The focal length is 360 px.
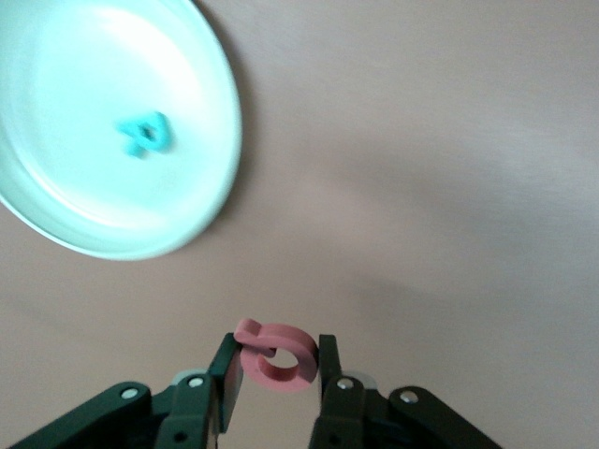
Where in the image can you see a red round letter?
(276, 354)

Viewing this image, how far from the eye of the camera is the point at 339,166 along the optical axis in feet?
0.826

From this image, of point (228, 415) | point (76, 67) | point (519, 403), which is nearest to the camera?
point (228, 415)

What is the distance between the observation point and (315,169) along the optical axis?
0.834 ft

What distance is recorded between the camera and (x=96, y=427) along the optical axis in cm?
9.4

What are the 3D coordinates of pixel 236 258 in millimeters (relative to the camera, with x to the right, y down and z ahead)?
(-52, 24, 285)

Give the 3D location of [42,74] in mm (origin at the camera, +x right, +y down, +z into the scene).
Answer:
(-180, -107, 249)

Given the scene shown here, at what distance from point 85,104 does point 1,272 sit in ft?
0.595

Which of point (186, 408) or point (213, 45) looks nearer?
point (186, 408)

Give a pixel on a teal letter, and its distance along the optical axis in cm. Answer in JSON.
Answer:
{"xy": [143, 134], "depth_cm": 24.8}

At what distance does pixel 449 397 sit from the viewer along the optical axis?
1.007 ft

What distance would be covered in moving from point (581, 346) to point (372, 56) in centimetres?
26.7

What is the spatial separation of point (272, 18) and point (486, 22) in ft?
0.421

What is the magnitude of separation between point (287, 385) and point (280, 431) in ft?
0.742

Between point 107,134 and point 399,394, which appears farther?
point 107,134

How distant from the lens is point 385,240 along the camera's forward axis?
10.47 inches

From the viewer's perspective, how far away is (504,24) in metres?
0.212

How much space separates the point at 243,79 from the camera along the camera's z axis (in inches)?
9.41

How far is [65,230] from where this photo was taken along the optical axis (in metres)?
0.274

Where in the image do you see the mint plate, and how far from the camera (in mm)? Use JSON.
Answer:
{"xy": [201, 201], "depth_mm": 256}
